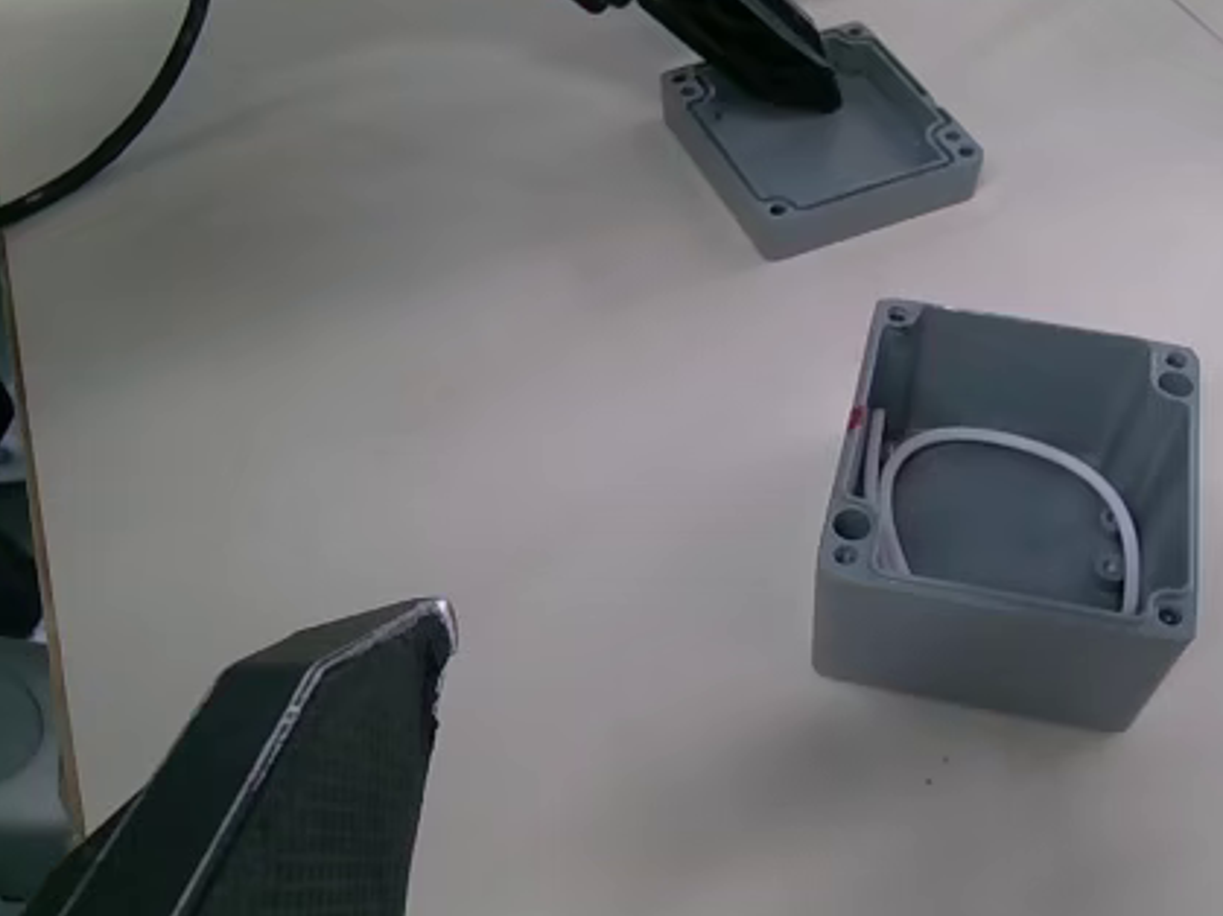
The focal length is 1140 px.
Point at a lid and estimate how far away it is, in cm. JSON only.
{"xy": [821, 141], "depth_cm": 35.8}
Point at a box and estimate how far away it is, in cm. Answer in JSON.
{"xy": [1011, 520], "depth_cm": 26.7}
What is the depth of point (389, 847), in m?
0.084
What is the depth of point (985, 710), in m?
0.251
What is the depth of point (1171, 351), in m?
0.250
